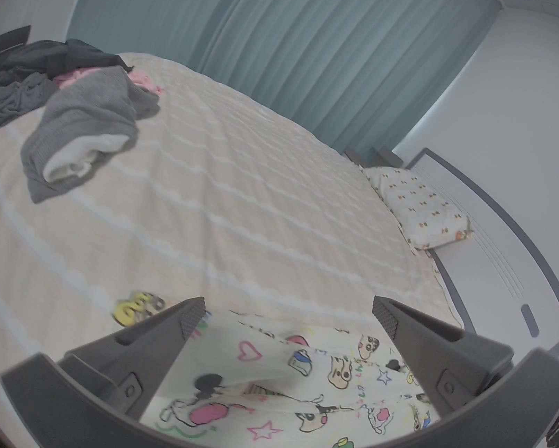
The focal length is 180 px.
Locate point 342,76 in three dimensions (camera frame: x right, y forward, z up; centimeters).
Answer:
(44.2, 99.0, 104.2)

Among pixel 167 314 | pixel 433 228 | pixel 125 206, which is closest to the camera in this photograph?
pixel 167 314

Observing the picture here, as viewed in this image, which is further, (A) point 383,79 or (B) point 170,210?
(A) point 383,79

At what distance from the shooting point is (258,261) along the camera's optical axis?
233mm

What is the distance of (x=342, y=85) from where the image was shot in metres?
1.03

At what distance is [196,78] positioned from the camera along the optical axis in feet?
2.23

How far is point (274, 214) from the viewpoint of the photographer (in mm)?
314

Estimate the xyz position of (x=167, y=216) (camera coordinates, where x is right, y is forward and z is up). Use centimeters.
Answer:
(-13.7, 19.9, 0.7)

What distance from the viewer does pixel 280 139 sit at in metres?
0.63

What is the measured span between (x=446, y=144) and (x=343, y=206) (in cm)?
113.3

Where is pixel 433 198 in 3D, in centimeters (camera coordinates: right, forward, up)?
(85.0, 78.8, 12.9)

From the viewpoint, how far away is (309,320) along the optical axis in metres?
0.21

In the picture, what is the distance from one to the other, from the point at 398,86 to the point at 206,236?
167.6 centimetres

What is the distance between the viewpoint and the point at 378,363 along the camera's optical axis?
0.664 feet

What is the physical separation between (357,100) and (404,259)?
1227mm

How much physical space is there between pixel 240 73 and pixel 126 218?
131.9 cm

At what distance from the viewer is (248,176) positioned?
0.35 m

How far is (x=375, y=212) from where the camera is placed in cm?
65.9

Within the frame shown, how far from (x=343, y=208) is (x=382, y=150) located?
1.26 m

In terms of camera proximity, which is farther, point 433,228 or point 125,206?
point 433,228

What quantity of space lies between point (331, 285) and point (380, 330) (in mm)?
125

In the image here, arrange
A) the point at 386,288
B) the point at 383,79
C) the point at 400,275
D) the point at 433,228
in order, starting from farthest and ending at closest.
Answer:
1. the point at 383,79
2. the point at 433,228
3. the point at 400,275
4. the point at 386,288

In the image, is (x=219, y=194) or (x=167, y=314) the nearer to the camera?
(x=167, y=314)
